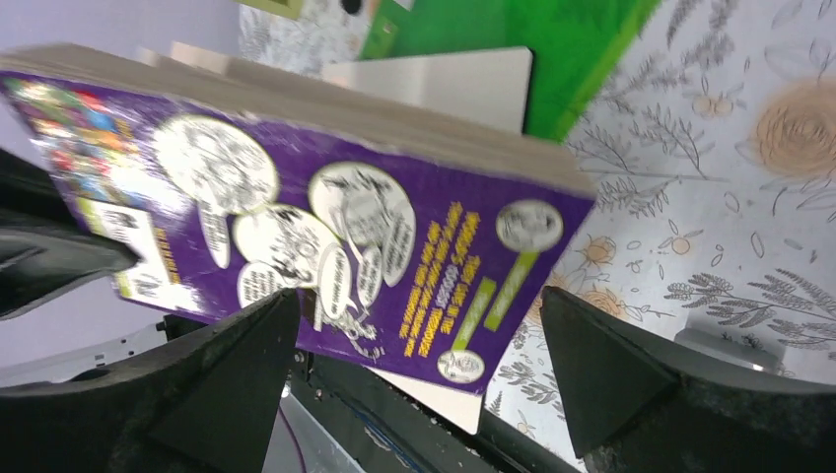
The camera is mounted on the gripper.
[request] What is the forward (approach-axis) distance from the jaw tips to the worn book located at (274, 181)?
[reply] 3 cm
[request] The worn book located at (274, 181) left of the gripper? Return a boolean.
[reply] true
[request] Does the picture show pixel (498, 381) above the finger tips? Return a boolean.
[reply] false
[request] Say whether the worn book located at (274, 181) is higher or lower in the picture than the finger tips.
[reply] higher
